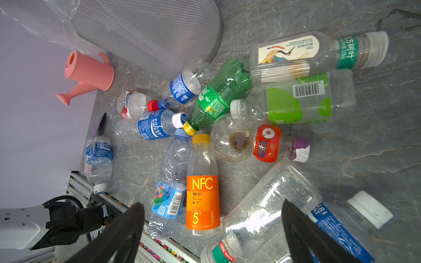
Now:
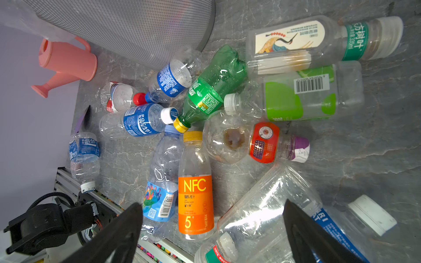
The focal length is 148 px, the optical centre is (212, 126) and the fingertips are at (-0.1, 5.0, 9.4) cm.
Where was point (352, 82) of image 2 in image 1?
[345, 87]
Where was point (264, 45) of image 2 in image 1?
[266, 56]
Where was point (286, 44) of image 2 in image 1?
[285, 55]
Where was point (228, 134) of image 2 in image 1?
[233, 137]
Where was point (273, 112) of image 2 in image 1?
[275, 114]
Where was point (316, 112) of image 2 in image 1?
[314, 115]
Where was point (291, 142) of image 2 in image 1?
[292, 143]
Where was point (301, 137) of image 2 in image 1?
[302, 138]
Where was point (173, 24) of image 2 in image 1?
[186, 39]
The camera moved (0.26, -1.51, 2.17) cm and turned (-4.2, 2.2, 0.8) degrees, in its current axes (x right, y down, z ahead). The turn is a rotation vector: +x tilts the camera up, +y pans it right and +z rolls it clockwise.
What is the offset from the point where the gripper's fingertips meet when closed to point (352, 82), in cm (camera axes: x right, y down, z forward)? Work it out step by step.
In image 1: (345, 87)
Lens distortion: small
With the camera's turn undone = (345, 87) rotated by (4.2, -2.2, -0.8) degrees = (337, 75)
Disparity in x = 337 - 352 = -15 px
Pixels from centre = 337 - 212 = 125 px
Depth = (focal length * move right - pixels from centre * move ahead) / disparity = (148 * 0.26 - 125 * 2.17) / (-15) = (38.48 - 271.25) / (-15) = -232.77 / (-15) = 15.5 cm
Right of the camera ~ 14.7 cm
Down from the camera ~ -4.4 cm
Offset = (right, down, depth) - fingertips = (14.7, -4.4, 15.5) - (-0.1, 5.0, 9.4) = (14.8, -9.4, 6.1) cm
Would the fingertips close on that exact spot? no
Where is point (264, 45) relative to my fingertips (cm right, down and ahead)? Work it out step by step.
In image 1: (266, 56)
Lens distortion: small
With the camera's turn undone = (266, 56) rotated by (4.2, -2.2, -0.8) degrees = (261, 43)
Disparity in x = 261 - 264 = -3 px, too small to triangulate
Depth by eye ~ 19.2 cm
Right of the camera ~ 6.8 cm
Down from the camera ~ -9.9 cm
Offset = (right, down, depth) - fingertips = (6.8, -9.9, 19.2) - (-0.1, 5.0, 9.4) = (6.9, -14.9, 9.8) cm
Would the fingertips close on that exact spot? no
